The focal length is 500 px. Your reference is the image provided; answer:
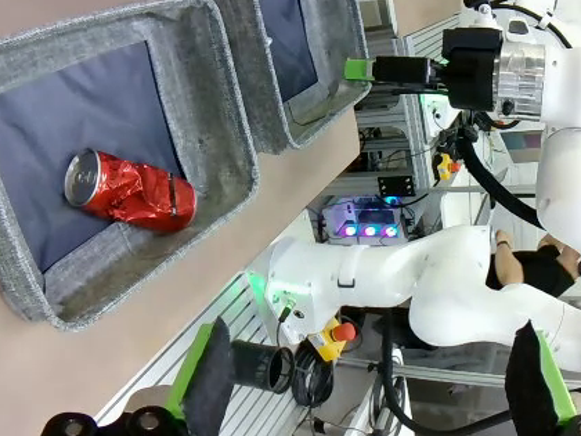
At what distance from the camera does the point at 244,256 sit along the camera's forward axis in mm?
765

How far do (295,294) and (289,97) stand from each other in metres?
0.39

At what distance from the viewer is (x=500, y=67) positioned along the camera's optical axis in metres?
0.50

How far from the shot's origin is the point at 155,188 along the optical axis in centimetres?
49.0

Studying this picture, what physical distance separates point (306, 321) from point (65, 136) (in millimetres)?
647

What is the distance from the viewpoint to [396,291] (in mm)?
895

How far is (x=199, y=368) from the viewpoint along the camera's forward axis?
12.1 centimetres

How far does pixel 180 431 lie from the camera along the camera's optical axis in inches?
3.81

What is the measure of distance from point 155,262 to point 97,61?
0.22m

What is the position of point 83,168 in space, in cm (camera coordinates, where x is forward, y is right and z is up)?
(46.3, -20.3, 4.8)

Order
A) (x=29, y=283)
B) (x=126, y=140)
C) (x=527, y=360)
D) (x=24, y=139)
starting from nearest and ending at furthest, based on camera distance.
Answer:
(x=527, y=360) → (x=29, y=283) → (x=24, y=139) → (x=126, y=140)

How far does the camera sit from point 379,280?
2.952ft

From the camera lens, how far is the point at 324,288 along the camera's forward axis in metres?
0.94

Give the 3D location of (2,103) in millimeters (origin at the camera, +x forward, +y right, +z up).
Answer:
(406, -269, 105)

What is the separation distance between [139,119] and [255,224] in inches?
11.93

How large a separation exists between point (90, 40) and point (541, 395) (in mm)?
511

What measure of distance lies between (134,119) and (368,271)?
529mm

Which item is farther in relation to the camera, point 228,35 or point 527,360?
point 228,35

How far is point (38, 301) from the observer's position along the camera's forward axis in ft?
1.19

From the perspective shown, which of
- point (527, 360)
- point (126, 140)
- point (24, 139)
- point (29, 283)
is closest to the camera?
point (527, 360)

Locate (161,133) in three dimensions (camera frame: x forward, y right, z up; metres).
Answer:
(0.561, -0.150, 0.097)

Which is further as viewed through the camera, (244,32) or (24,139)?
(244,32)

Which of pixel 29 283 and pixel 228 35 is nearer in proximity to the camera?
pixel 29 283
